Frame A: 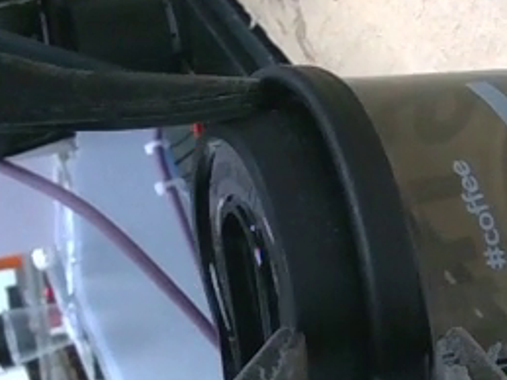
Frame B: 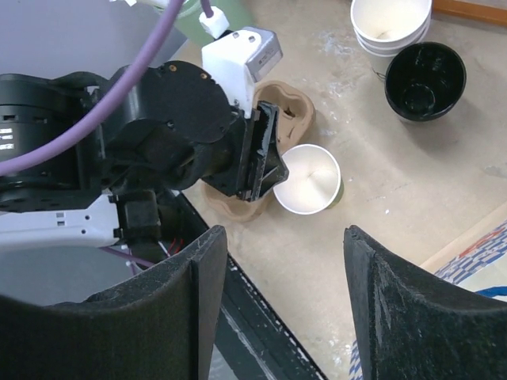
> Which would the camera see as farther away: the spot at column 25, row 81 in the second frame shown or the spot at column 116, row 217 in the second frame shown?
It's the spot at column 116, row 217 in the second frame shown.
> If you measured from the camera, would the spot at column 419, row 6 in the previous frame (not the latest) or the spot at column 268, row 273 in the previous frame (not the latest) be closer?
That's the spot at column 268, row 273 in the previous frame (not the latest).
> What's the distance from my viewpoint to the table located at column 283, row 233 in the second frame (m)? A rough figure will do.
It's about 0.54 metres away.
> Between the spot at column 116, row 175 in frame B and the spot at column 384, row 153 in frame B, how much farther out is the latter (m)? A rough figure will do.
That's about 0.24 metres.
